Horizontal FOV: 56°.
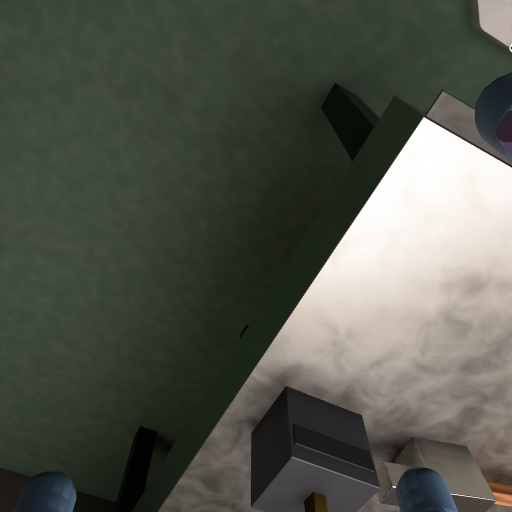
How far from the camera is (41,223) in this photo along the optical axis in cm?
141.4

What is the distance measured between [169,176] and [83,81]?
32.2cm

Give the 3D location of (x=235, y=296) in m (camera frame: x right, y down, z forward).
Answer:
(-0.066, 0.130, 1.540)

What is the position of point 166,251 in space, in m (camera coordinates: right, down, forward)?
(-0.273, -0.014, 1.460)

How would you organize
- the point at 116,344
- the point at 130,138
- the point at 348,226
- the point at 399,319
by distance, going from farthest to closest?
the point at 116,344 > the point at 130,138 > the point at 399,319 > the point at 348,226

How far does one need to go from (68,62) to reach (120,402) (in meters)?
1.17

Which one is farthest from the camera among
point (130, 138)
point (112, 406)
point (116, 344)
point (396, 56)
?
point (112, 406)

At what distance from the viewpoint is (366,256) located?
0.58 metres

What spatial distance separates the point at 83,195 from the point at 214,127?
1.412ft

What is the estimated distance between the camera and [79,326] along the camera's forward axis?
62.85 inches

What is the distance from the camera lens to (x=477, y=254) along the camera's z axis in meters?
0.58

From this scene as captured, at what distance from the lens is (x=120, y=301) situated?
5.080 ft

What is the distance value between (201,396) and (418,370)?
1.22m

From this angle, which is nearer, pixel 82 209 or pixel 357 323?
pixel 357 323

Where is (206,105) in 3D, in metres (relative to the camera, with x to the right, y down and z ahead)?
(-0.130, -0.394, 1.252)

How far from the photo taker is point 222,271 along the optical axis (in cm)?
149.5

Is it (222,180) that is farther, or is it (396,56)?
(222,180)

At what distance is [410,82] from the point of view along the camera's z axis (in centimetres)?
122.5

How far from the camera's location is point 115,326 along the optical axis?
1597mm

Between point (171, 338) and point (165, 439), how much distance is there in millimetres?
499

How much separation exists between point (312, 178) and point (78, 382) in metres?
1.11

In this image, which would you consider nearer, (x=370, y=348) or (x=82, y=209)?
(x=370, y=348)

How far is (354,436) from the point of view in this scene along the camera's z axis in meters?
0.66
